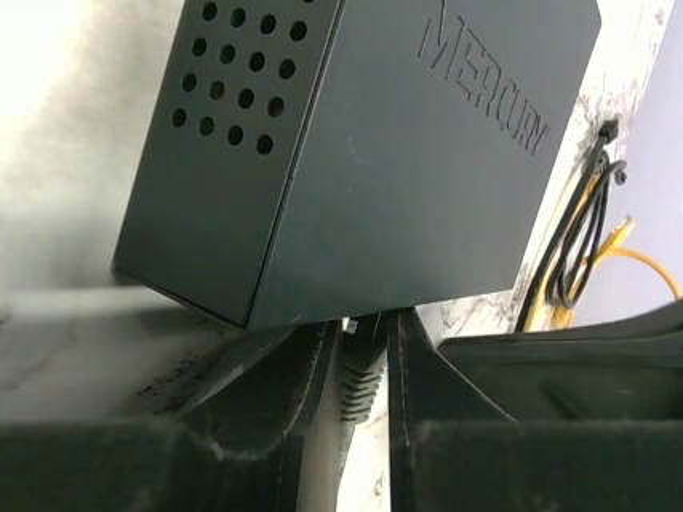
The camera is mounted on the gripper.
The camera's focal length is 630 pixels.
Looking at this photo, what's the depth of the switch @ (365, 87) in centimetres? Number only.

8.8

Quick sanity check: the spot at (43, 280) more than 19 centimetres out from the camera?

no

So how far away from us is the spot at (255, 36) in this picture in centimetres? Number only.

8.1

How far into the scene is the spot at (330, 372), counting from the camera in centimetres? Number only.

9.9

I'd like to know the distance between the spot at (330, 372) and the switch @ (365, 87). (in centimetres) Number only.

4.4

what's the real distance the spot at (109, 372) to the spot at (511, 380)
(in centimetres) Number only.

12.4

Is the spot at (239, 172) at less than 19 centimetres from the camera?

yes

